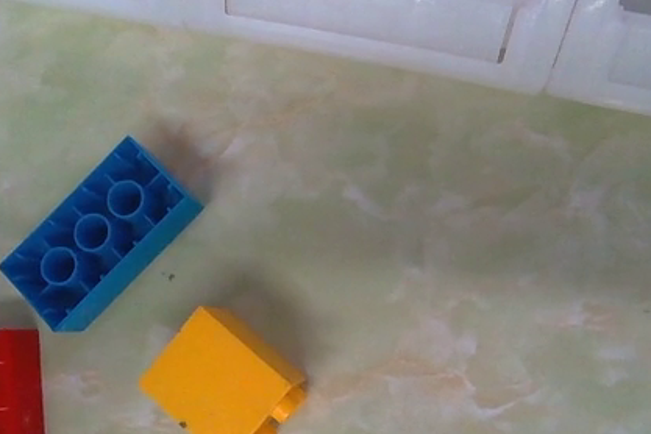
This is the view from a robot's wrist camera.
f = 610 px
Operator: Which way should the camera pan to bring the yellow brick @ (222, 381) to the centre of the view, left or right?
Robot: left
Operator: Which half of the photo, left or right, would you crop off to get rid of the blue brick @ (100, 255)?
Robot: left
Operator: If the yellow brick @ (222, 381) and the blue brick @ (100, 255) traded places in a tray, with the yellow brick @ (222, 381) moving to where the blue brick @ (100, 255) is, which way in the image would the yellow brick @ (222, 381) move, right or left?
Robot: left
